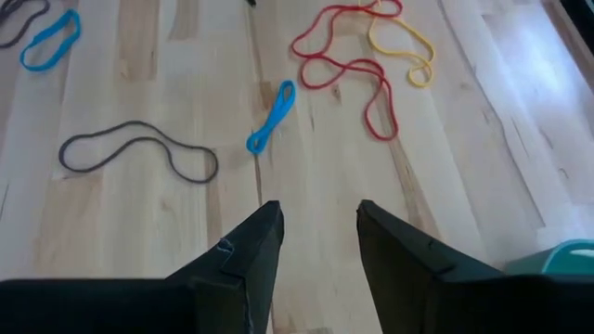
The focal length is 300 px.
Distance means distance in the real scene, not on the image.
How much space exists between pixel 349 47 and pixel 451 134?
0.435ft

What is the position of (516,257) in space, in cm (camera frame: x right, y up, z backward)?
(17.6, -7.4, -23.8)

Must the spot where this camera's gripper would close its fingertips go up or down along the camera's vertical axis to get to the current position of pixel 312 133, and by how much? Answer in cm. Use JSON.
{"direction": "up", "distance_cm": 4.7}

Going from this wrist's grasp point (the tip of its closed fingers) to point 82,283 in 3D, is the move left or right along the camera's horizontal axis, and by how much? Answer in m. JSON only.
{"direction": "left", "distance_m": 0.035}

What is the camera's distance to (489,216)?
24.9cm

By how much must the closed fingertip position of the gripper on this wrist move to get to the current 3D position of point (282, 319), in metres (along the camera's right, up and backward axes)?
(-0.020, -0.095, -0.110)

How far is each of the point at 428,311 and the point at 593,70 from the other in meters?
0.387

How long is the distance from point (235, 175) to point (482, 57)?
10.93 inches

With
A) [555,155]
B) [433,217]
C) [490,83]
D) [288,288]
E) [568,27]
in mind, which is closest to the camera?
[288,288]

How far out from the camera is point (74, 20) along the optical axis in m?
0.317

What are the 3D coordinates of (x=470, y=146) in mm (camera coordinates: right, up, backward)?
(158, 17, -272)

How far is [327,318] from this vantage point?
220mm

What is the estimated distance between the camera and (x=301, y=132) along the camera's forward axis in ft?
0.901

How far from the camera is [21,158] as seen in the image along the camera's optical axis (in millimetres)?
261

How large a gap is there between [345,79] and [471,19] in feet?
0.544

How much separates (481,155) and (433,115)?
0.055 meters

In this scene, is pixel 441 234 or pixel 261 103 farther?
pixel 261 103

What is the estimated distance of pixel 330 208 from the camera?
250mm

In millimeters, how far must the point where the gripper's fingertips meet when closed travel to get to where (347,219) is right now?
144

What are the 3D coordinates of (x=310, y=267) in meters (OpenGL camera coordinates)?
(0.011, -0.080, -0.233)

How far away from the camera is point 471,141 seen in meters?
0.274

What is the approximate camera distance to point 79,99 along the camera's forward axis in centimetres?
28.4

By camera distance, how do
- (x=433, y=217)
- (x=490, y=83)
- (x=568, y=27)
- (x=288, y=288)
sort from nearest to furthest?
(x=288, y=288) < (x=433, y=217) < (x=490, y=83) < (x=568, y=27)

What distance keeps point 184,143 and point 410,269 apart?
0.240 meters

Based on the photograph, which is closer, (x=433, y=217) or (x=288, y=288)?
(x=288, y=288)

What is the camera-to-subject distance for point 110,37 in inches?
12.27
